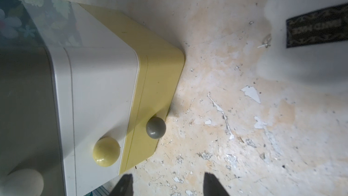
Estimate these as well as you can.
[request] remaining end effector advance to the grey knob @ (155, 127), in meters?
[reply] 0.107
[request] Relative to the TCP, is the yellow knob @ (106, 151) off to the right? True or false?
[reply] False.
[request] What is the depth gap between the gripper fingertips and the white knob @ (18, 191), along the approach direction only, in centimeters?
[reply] 1.3
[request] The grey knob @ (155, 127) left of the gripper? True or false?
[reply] True.
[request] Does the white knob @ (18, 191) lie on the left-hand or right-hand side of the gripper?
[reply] left
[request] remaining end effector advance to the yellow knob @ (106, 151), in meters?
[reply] 0.060
